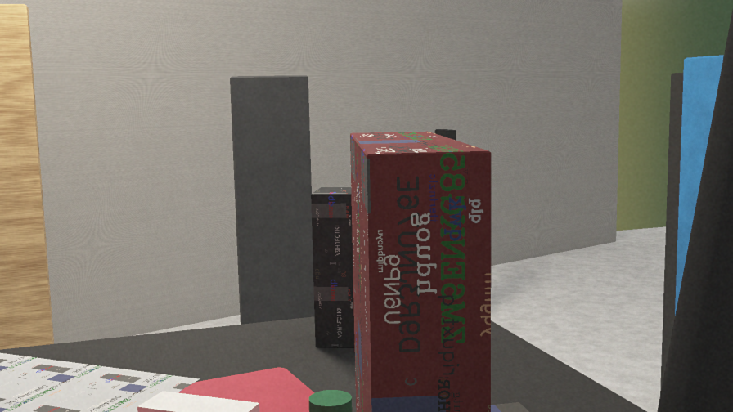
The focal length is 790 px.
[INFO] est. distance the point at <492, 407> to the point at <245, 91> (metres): 1.6
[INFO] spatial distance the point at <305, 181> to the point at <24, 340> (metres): 1.0
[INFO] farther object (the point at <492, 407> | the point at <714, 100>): point at <714, 100>
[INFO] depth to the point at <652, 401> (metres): 2.7
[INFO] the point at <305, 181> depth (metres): 2.3
